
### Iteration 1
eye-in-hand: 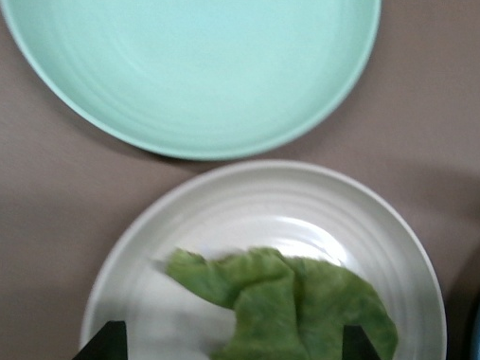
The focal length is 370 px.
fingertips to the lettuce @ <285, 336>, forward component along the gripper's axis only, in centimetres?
~2.9 cm.

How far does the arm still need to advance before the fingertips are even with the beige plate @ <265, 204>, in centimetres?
~5.0 cm.


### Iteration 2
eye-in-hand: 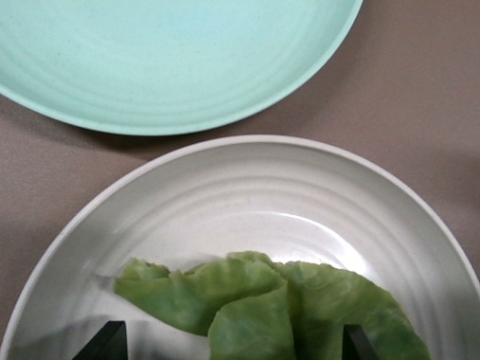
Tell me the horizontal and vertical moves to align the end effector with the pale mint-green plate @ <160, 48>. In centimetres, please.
3.4 cm to the left; 13.1 cm up.

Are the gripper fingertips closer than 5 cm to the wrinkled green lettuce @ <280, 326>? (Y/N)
Y.

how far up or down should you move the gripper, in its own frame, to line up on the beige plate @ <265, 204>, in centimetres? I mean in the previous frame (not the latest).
5.7 cm up.

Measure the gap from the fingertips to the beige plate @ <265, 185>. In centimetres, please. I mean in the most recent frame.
~7.1 cm.

